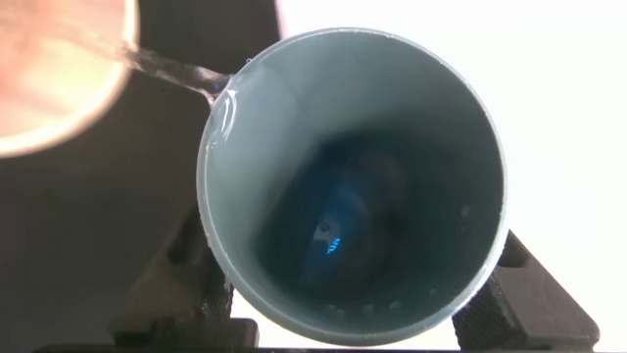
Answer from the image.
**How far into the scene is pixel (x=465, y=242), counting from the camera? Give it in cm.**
About 7.9 centimeters

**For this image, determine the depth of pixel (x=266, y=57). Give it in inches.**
About 2.8 inches

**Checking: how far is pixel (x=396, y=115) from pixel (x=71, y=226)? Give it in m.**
About 0.231 meters

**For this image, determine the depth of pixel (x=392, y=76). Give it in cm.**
About 8.4 centimeters

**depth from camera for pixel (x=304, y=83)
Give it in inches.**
About 3.4 inches

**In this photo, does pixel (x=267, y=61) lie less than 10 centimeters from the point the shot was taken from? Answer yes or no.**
Yes

